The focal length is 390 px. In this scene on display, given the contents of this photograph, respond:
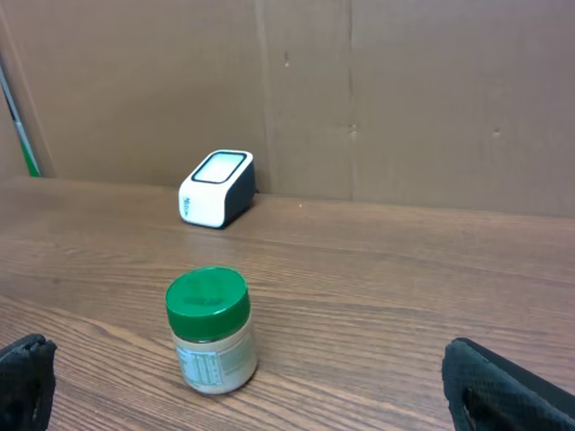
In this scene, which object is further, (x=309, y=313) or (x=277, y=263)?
(x=277, y=263)

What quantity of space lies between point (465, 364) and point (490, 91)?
1.725 feet

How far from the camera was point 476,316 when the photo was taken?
1.260ft

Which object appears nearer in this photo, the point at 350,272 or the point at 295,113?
the point at 350,272

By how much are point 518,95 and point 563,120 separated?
62 millimetres

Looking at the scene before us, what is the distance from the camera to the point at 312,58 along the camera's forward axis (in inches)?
23.12

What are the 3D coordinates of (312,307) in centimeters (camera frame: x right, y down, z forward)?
(2.5, 9.6, 41.0)

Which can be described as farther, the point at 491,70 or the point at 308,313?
the point at 491,70

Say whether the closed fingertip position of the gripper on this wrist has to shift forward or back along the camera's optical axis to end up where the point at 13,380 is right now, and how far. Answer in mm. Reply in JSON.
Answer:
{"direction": "back", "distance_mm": 24}

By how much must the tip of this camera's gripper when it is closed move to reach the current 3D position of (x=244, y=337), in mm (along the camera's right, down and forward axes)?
(-26, 61, 210)

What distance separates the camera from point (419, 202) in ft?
2.03

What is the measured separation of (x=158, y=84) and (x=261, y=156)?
24.4 cm

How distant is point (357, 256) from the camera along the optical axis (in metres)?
0.50

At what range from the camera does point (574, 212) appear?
0.55 metres

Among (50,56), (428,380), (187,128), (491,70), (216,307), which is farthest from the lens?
(50,56)

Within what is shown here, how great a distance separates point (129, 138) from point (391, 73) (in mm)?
538

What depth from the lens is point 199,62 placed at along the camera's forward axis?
0.66 meters

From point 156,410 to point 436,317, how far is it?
26.8cm

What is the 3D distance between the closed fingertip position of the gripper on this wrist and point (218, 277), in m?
0.23

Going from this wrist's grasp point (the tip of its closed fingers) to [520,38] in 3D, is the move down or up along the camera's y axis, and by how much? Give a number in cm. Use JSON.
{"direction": "up", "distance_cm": 25.0}

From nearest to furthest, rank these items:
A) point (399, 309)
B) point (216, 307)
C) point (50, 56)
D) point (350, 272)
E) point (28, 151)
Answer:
point (216, 307) < point (399, 309) < point (350, 272) < point (50, 56) < point (28, 151)

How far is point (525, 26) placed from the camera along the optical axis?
0.48 meters

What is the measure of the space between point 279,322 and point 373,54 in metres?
0.39

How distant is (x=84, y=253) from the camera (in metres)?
0.55

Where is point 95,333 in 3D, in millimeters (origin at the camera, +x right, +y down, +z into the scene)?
(-201, 123, 391)

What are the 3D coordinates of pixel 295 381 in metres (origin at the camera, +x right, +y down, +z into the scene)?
(0.006, 0.138, 0.325)

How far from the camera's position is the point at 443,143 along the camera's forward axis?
570mm
